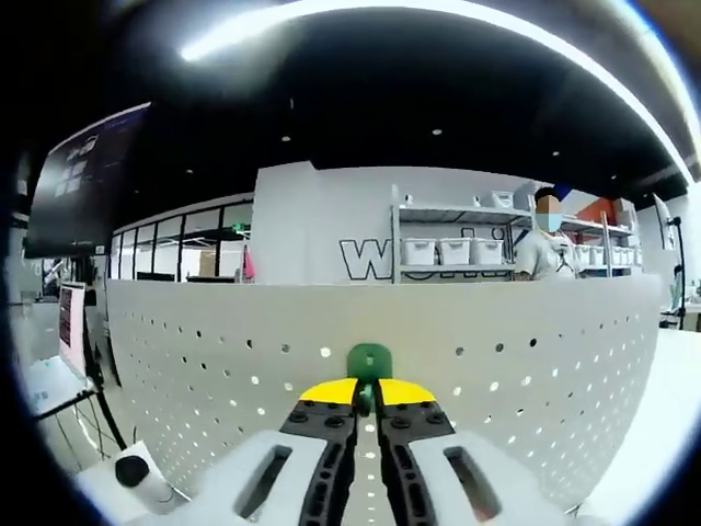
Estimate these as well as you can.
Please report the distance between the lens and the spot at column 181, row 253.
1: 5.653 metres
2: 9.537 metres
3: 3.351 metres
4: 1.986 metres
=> 3
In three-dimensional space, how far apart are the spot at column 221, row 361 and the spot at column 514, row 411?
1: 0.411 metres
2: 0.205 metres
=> 2
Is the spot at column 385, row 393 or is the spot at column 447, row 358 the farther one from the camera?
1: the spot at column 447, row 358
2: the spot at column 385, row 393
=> 1
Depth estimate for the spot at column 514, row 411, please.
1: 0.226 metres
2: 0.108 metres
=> 2
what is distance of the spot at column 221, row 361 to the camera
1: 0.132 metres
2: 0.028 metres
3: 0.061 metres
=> 1
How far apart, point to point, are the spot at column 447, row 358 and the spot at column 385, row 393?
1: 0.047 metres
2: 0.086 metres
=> 1
